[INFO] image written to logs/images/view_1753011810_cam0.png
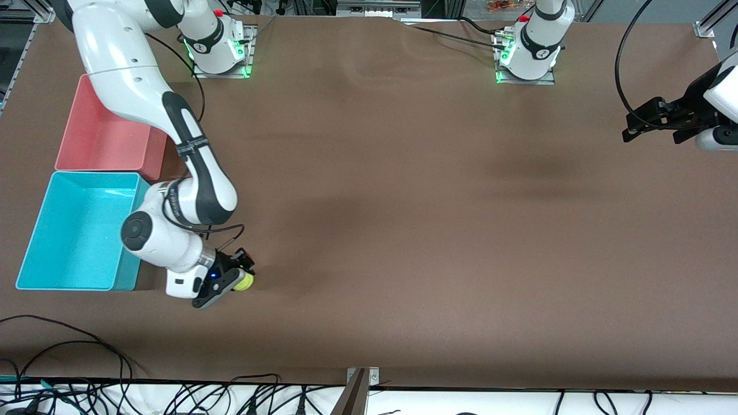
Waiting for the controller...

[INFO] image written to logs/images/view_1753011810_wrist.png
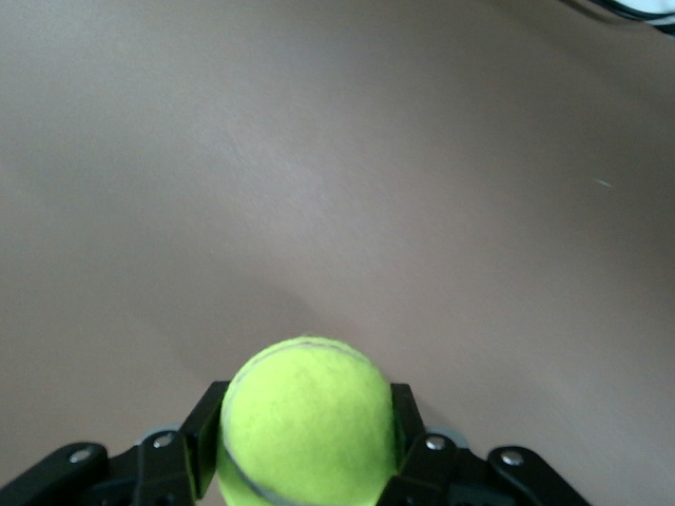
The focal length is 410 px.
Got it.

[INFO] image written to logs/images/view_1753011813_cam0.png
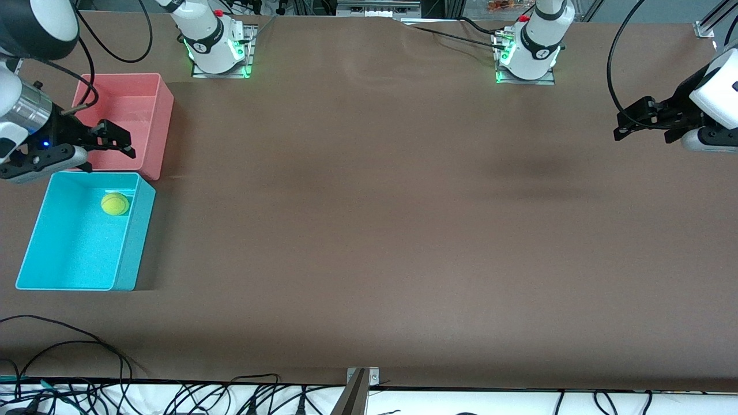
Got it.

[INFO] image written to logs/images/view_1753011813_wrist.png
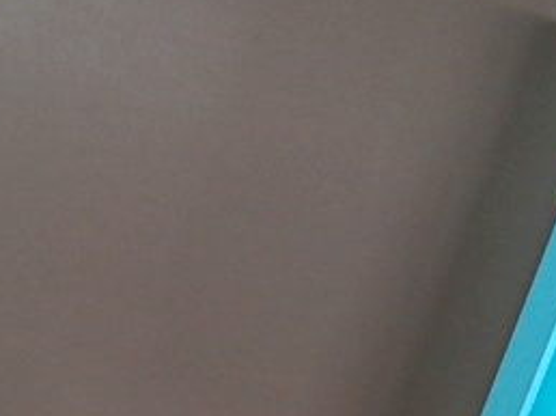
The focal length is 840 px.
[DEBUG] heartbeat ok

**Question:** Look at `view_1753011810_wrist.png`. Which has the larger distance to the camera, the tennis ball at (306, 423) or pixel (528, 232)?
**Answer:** That's pixel (528, 232).

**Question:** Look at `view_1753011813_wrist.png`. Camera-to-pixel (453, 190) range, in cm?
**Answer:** Close to 49.2 centimeters.

